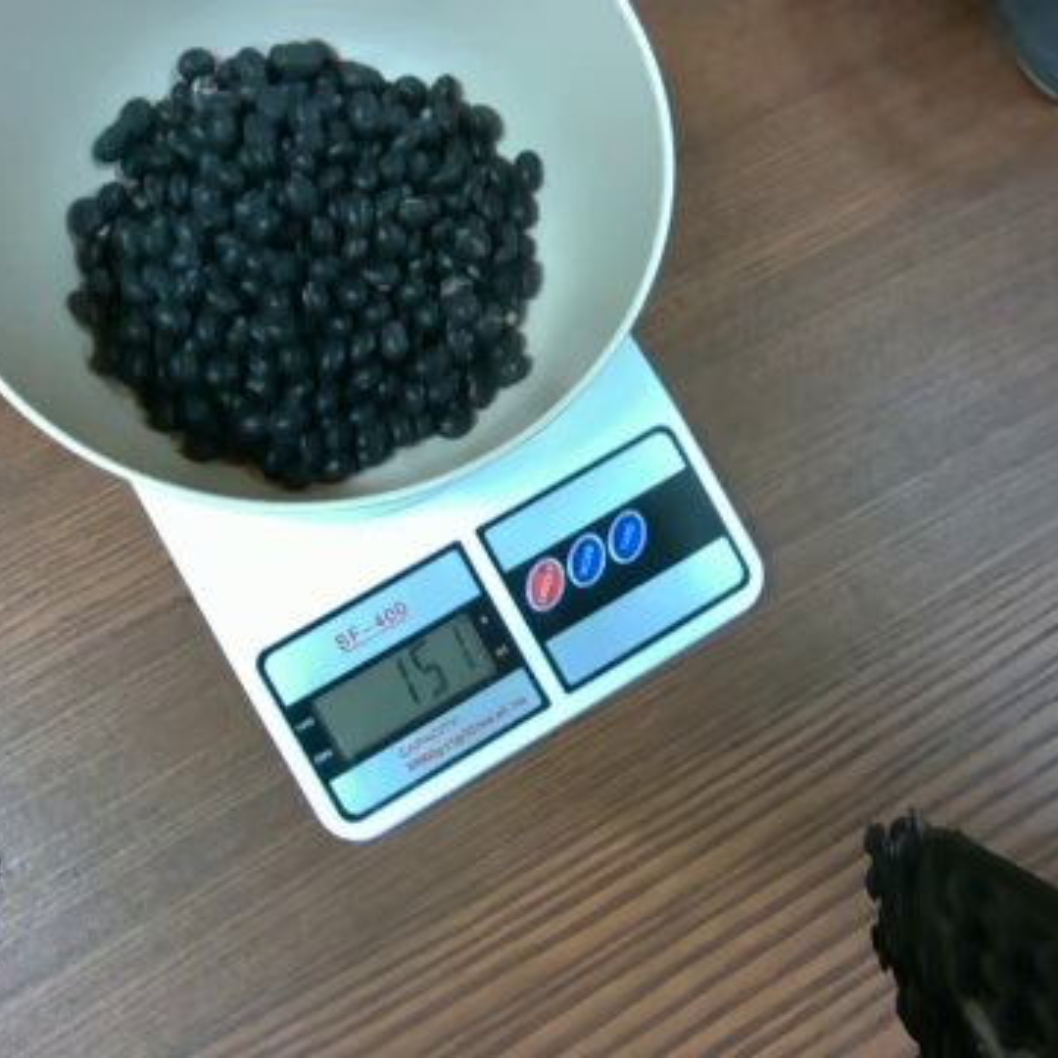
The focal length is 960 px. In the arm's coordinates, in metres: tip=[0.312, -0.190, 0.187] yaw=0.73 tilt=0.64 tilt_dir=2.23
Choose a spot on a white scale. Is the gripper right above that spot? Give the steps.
White scale: at (430, 627)
Spot straight below the gripper: (417, 765)
Gap right in the picture ≈ 0.003 m
Gap up in the picture ≈ 0.039 m
Picture right, in the arm's axes = (cos(yaw), sin(yaw)) = (cos(0.73), sin(0.73)) = (0.745, 0.667)
Picture up, in the arm's axes = (-sin(yaw), cos(yaw)) = (-0.667, 0.745)
Move = gap right · picture right + gap up · picture up = 0.003 · (0.745, 0.667) + 0.039 · (-0.667, 0.745) = (-0.024, 0.031) m
New position = tip + move = (0.312, -0.190) + (-0.024, 0.031) = (0.288, -0.159) m
Distance to move = √((-0.024)² + 0.031²) = 0.039 m
Lined up (within 0.02 m)? 0.039 ≥ 0.02, so no
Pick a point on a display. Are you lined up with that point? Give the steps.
Display: at (398, 692)
Spot straight below the gripper: (417, 765)
Gap right in the picture ≈ -0.005 m
Gap up in the picture ≈ 0.021 m
Picture right, in the arm's axes = (cos(yaw), sin(yaw)) = (cos(0.73), sin(0.73)) = (0.745, 0.667)
Picture up, in the arm's axes = (-sin(yaw), cos(yaw)) = (-0.667, 0.745)
Move = gap right · picture right + gap up · picture up = -0.005 · (0.745, 0.667) + 0.021 · (-0.667, 0.745) = (-0.018, 0.012) m
New position = tip + move = (0.312, -0.190) + (-0.018, 0.012) = (0.294, -0.178) m
Distance to move = √((-0.018)² + 0.012²) = 0.022 m
Lined up (within 0.02 m)? 0.022 ≥ 0.02, so no
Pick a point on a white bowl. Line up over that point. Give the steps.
White bowl: at (30, 72)
Spot straight below the gripper: (417, 765)
Gap right in the picture ≈ -0.099 m
Gap up in the picture ≈ 0.169 m
Picture right, in the arm's axes = (cos(yaw), sin(yaw)) = (cos(0.73), sin(0.73)) = (0.745, 0.667)
Picture up, in the arm's axes = (-sin(yaw), cos(yaw)) = (-0.667, 0.745)
Move = gap right · picture right + gap up · picture up = -0.099 · (0.745, 0.667) + 0.169 · (-0.667, 0.745) = (-0.186, 0.060) m
New position = tip + move = (0.312, -0.190) + (-0.186, 0.060) = (0.126, -0.130) m
Distance to move = √((-0.186)² + 0.060²) = 0.195 m
Lined up before the move (within 0.02 m)? 0.195 ≥ 0.02, so no
